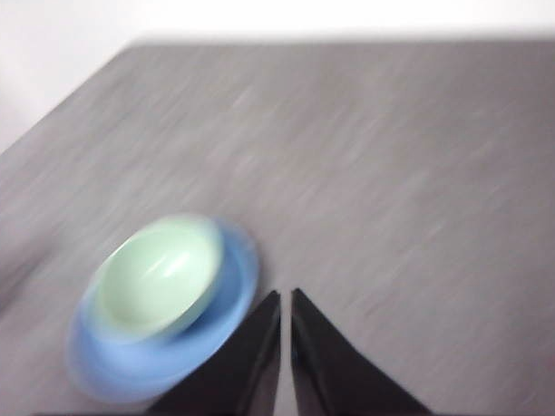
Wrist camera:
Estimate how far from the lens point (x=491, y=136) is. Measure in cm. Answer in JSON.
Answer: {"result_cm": 53.3}
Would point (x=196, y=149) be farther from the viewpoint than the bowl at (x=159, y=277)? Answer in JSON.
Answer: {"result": true}
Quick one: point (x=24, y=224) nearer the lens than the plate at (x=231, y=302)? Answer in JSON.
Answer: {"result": false}
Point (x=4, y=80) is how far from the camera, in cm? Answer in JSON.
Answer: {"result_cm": 105.7}
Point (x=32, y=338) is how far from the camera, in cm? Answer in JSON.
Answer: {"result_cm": 48.4}
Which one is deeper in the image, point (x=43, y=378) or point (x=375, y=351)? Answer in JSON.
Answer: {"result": "point (x=43, y=378)"}
